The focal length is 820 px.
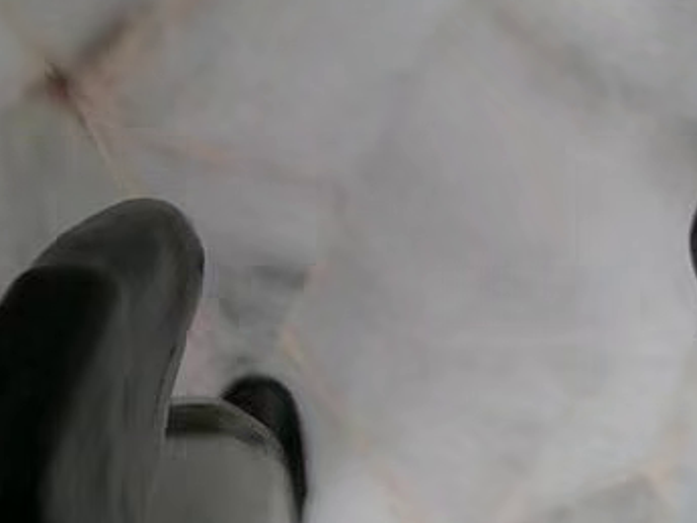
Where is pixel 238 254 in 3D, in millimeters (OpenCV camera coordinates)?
(-87, -6, 642)

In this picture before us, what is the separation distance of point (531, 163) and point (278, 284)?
8.49 inches

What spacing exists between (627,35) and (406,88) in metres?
0.17

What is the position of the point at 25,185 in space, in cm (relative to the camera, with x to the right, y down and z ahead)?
(-26.5, -6.2, 66.0)

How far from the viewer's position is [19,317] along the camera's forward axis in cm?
6.6

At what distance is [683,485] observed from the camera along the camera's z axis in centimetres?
62.4

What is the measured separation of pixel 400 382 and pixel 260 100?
24.5cm

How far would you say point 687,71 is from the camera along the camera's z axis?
61.8cm

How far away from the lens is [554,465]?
628 millimetres

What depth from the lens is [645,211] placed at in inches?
24.42

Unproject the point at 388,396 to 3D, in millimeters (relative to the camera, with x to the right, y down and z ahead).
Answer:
(30, 103, 635)

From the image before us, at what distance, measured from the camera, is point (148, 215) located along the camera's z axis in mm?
95

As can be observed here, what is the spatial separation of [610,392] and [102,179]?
0.43 meters

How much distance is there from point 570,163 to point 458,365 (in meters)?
0.17

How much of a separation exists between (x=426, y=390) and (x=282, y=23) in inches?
12.10

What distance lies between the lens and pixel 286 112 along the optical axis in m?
0.64

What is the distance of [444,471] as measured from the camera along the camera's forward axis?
63.3 centimetres

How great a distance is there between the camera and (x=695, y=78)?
0.62 metres
